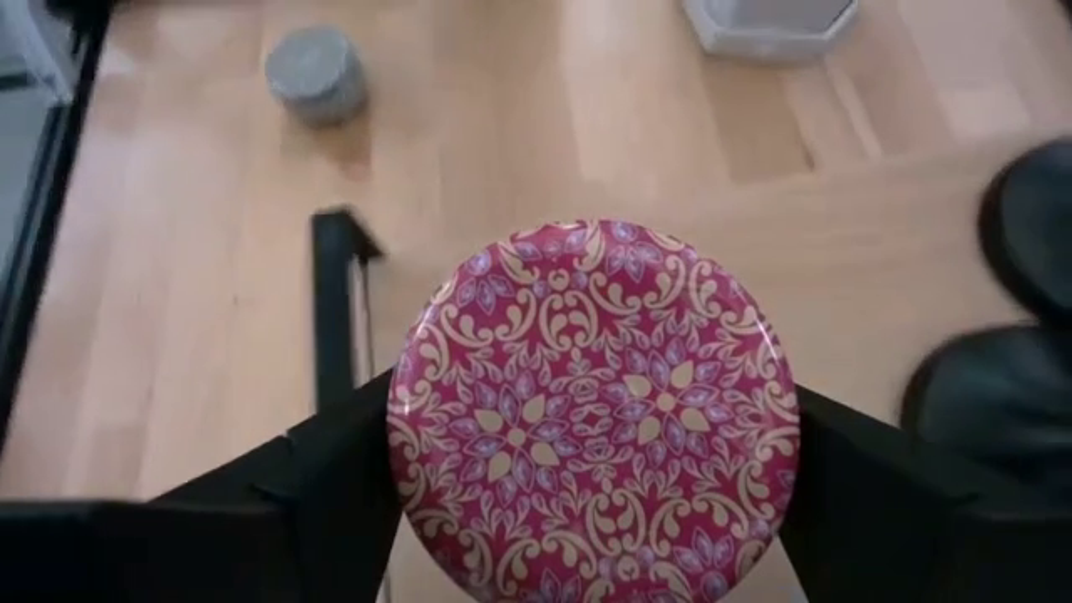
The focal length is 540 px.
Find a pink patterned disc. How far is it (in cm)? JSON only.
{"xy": [593, 421], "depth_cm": 8.0}
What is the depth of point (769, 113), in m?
0.350
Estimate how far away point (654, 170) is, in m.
0.345
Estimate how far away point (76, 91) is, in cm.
42.4
